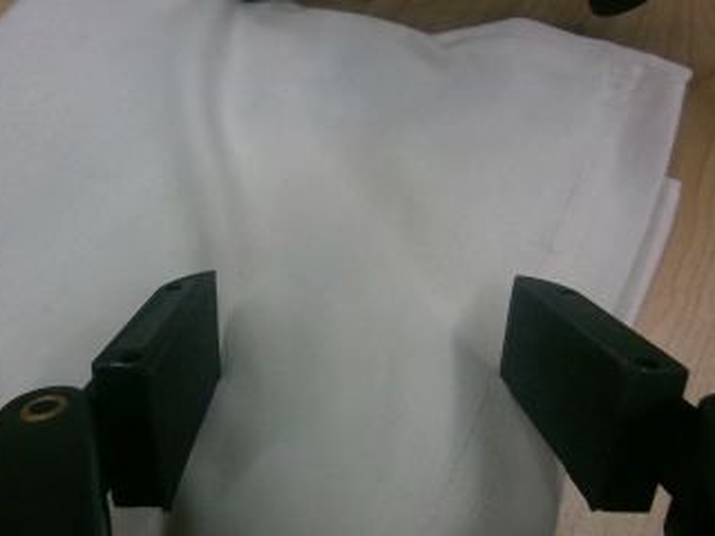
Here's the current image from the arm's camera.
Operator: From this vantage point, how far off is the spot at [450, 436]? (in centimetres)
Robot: It's roughly 9.2 centimeters from the lens.
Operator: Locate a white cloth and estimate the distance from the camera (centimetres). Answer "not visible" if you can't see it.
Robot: [345, 190], 12.2 centimeters
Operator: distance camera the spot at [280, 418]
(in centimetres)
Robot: The spot at [280, 418] sits about 9.2 centimeters away.
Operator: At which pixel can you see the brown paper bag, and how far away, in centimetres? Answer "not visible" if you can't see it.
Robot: not visible
